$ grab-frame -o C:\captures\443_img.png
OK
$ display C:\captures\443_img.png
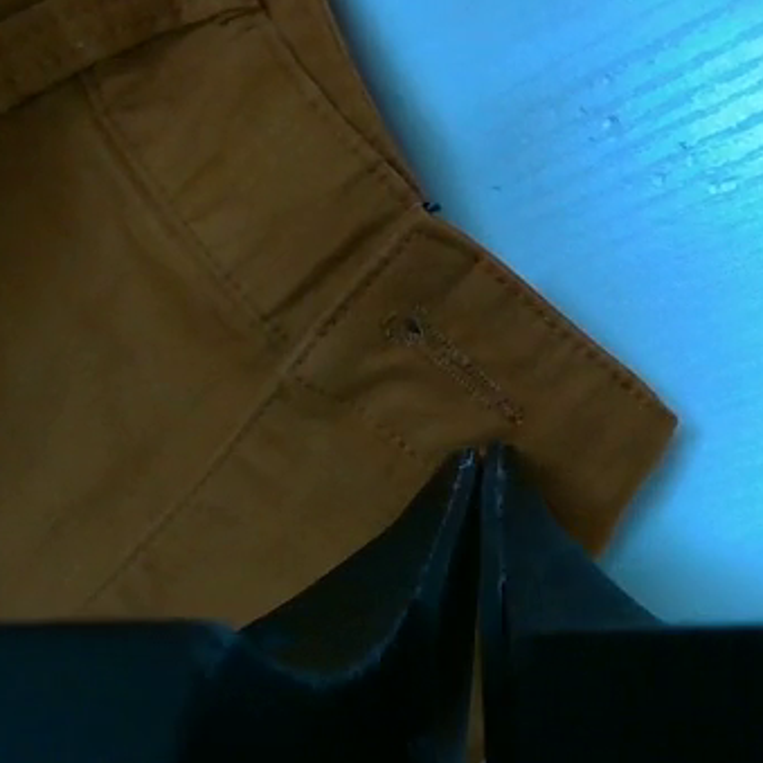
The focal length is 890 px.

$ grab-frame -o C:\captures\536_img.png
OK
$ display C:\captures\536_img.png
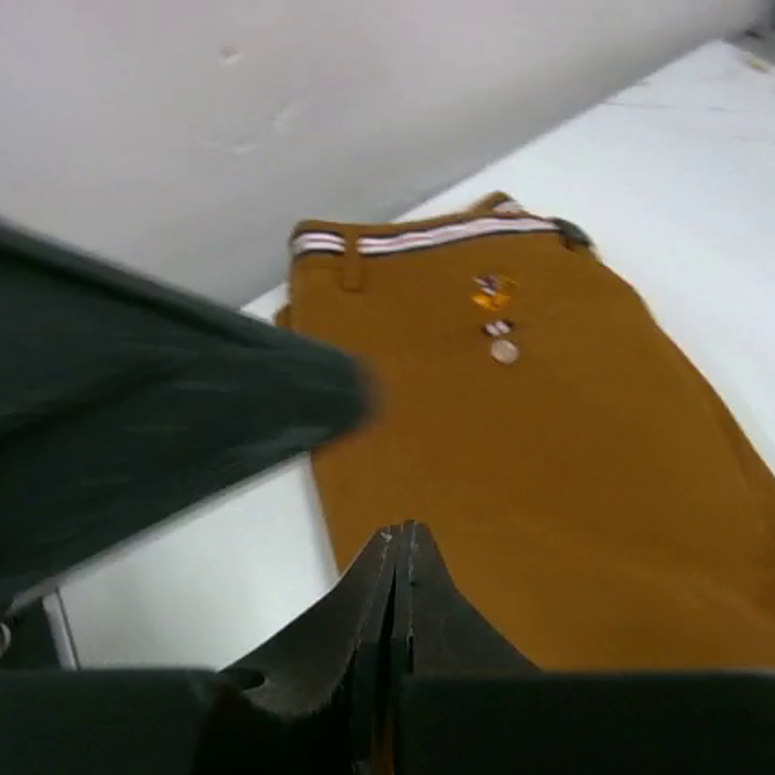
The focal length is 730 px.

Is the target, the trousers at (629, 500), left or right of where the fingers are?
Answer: Right.
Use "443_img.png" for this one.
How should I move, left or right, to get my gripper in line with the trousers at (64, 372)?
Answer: Left.
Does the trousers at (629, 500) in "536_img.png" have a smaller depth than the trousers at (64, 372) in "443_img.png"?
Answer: No.
